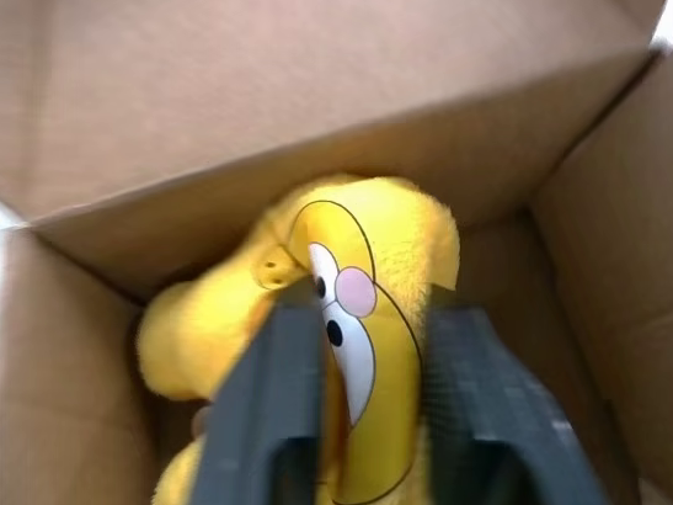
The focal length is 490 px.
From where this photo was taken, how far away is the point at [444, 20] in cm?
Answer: Approximately 10.6 cm.
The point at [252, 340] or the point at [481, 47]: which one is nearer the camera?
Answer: The point at [252, 340].
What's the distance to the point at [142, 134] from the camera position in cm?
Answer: Approximately 10.5 cm.
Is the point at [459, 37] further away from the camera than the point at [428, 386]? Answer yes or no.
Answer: Yes.
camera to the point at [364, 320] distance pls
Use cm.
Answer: Approximately 8.4 cm.
